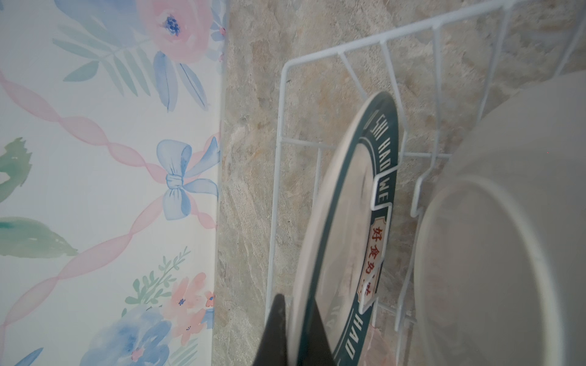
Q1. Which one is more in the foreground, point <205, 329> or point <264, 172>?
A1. point <264, 172>

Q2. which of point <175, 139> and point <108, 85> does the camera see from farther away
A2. point <175, 139>

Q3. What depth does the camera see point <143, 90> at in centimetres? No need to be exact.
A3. 34

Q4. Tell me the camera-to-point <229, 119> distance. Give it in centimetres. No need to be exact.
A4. 39

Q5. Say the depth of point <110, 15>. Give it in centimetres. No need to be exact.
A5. 30

